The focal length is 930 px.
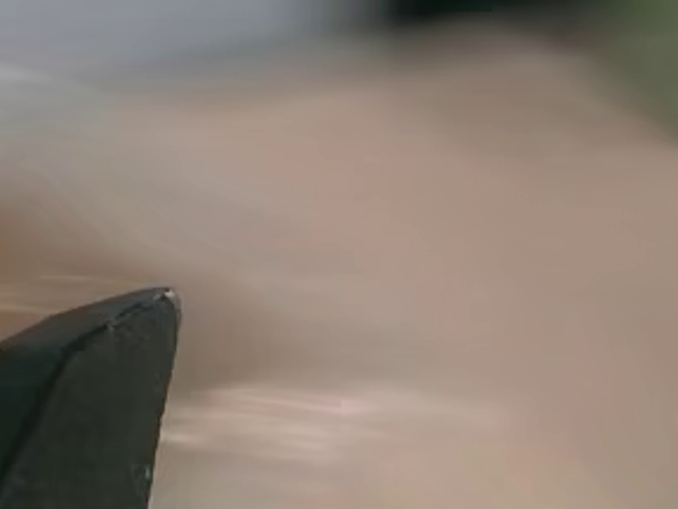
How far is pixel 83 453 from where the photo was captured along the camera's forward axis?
76 millimetres

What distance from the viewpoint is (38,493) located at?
0.067m

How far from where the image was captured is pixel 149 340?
0.096 meters

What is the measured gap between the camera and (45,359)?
0.247 feet

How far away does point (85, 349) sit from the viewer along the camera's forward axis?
78mm
